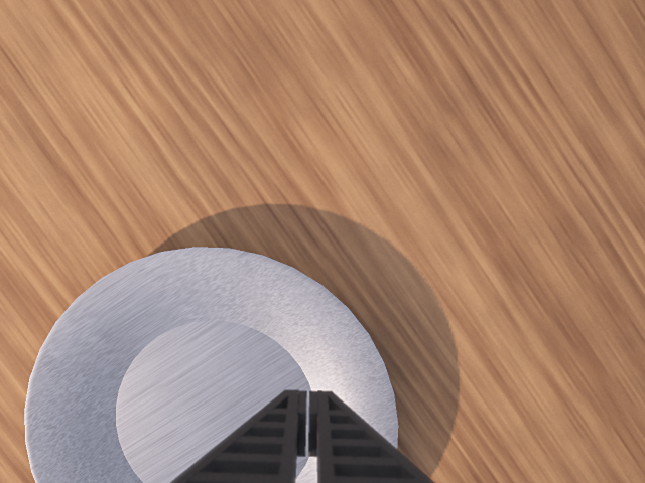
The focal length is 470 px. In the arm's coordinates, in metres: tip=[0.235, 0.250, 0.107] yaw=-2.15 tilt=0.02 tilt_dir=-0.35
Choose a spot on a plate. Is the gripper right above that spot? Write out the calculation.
Plate: pixel (190, 365)
Spot straight below the gripper: (310, 313)
Gap right in the image: about -0.072 m
Gap up in the image: about -0.036 m
Image right, in the arm's axes = (cos(yaw), sin(yaw)) = (cos(-2.15), sin(-2.15)) = (-0.547, -0.837)
Image up, in the arm's axes = (-sin(yaw), cos(yaw)) = (0.837, -0.547)
Move = gap right * image right + gap up * image up = -0.072 * (-0.547, -0.837) + (-0.036) * (0.837, -0.547) = (0.009, 0.080) m
Target = tip + move = (0.235, 0.250) + (0.009, 0.080) = (0.244, 0.330) m
Length of the move = sqrt(0.009^2 + 0.080^2) = 0.081 m
Lined up (within 0.02 m)? 0.081 >= 0.02, so no
